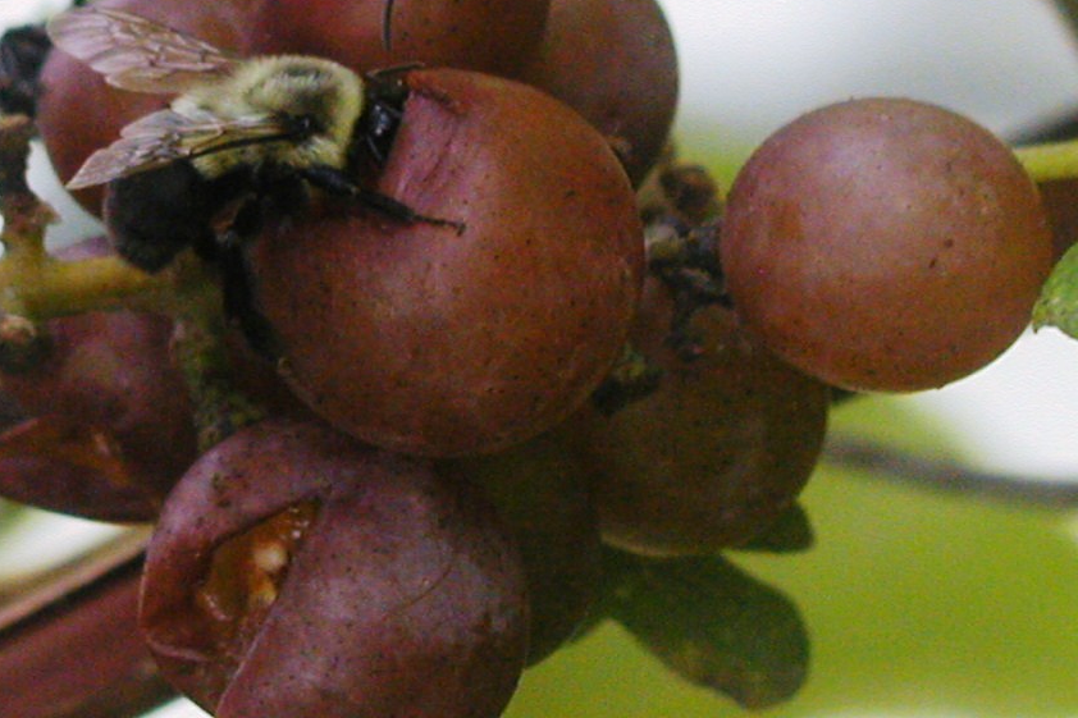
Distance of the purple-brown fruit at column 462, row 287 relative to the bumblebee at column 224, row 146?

approx 1.6 cm

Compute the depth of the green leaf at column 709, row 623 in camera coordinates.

16.3 cm.

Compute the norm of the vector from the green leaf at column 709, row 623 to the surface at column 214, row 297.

Roughly 4.3 cm in a straight line.

